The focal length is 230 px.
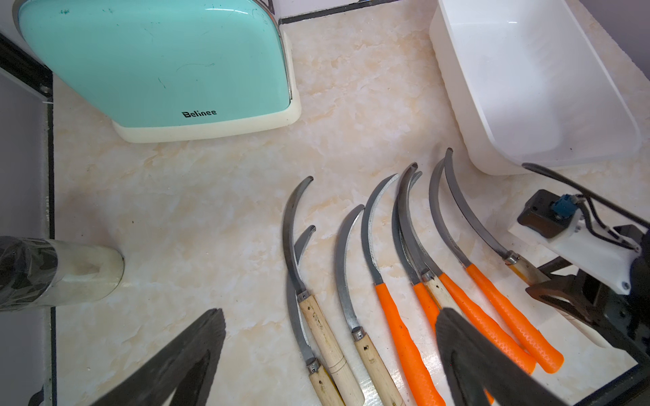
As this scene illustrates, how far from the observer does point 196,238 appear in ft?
1.056

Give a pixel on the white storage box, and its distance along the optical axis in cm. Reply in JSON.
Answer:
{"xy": [527, 87], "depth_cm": 44.1}

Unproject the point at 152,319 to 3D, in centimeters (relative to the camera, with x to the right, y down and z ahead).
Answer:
(-22.2, 15.0, 28.9)

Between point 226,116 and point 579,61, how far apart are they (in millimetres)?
615

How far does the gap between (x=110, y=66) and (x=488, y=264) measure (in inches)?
20.69

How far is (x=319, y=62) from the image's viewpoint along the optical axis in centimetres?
43.1

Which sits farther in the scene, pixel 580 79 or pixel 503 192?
pixel 580 79

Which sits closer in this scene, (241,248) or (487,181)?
(241,248)

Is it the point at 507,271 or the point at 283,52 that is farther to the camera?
the point at 507,271

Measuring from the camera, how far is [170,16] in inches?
8.12

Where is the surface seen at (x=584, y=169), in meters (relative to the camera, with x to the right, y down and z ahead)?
(0.444, -0.039, 0.392)

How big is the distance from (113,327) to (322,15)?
23.39 inches

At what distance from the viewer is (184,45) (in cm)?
23.0

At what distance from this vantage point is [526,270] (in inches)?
11.35

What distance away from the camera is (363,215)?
0.348 metres

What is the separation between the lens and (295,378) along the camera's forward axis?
279 millimetres

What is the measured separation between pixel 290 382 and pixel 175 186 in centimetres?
29.9

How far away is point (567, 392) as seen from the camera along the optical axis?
0.297 metres
